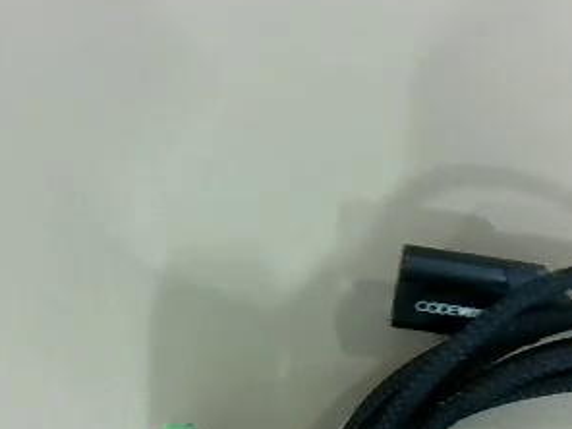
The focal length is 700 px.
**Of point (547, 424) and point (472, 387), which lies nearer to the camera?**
Point (472, 387)

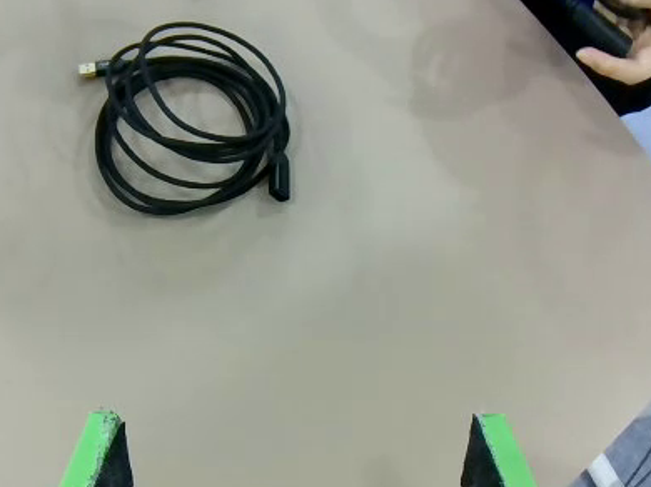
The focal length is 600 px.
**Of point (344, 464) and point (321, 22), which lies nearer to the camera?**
Point (344, 464)

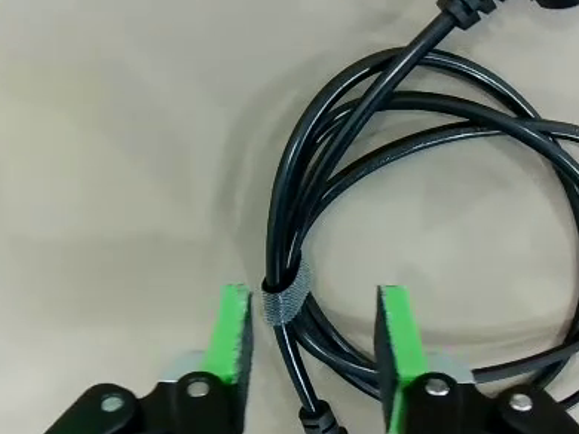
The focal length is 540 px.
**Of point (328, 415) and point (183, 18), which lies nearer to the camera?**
Point (183, 18)

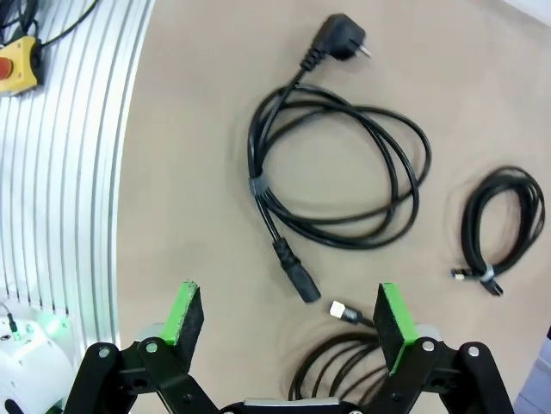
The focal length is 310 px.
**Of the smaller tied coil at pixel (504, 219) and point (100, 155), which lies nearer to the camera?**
The smaller tied coil at pixel (504, 219)

